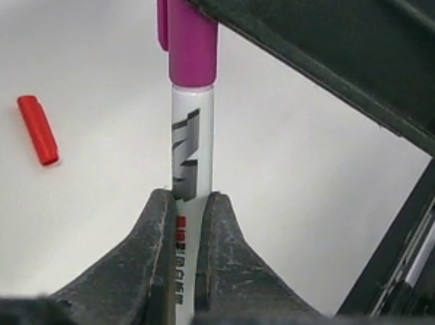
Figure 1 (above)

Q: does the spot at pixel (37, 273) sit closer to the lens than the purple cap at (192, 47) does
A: No
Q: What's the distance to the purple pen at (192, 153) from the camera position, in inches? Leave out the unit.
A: 5.2
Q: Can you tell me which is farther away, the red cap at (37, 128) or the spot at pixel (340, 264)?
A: spot at pixel (340, 264)
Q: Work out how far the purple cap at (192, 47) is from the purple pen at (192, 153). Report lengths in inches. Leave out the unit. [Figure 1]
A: 1.0
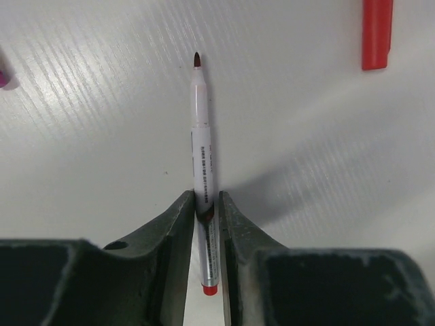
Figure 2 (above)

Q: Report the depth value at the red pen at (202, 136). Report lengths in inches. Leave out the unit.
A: 5.5
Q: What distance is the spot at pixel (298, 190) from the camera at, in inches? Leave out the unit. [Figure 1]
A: 17.4
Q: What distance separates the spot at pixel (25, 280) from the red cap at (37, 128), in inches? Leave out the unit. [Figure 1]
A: 3.4
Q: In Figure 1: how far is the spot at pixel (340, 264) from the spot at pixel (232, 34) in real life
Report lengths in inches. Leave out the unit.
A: 8.1
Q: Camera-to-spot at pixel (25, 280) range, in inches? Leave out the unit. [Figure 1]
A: 11.6
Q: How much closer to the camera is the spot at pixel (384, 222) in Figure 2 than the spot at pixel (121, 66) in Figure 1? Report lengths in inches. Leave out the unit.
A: 9.3
